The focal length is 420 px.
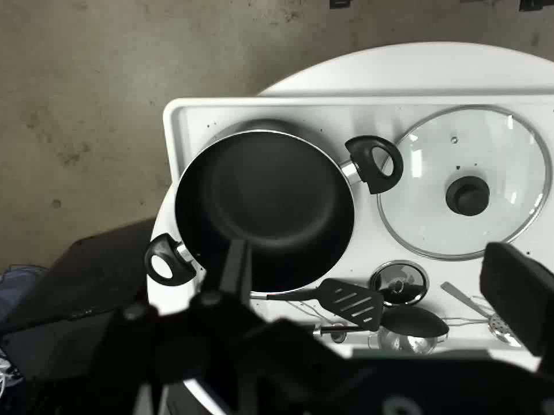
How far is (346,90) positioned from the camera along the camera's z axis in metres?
0.61

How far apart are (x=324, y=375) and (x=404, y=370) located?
0.069 ft

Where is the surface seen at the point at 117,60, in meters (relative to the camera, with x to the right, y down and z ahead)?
(-0.538, -0.497, 1.443)

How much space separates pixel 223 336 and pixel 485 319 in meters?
0.77

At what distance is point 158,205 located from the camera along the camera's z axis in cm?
168.2

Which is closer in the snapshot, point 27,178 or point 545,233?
point 545,233

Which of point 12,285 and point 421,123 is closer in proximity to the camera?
point 421,123

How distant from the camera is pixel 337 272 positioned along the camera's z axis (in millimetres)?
726

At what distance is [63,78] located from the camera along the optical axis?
149.2cm

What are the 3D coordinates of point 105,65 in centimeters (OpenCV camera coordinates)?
(-58.1, -48.4, 145.4)

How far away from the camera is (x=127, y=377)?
88 mm

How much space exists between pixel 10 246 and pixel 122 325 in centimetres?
207.8

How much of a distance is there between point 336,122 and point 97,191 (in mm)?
1329

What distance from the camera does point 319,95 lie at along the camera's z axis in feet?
2.02

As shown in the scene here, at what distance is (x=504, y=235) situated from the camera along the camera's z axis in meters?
0.67

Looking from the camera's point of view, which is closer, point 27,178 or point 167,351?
point 167,351

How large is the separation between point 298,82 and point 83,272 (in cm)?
121.9

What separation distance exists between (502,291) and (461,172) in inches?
20.95

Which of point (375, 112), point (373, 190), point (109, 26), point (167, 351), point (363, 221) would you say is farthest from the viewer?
point (109, 26)

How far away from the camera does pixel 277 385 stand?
0.297 ft

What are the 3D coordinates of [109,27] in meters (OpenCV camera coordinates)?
(-0.547, -0.588, 1.397)

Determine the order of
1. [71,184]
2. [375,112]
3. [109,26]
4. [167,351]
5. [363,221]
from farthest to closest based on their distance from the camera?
[71,184], [109,26], [363,221], [375,112], [167,351]

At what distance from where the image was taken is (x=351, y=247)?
2.305 ft
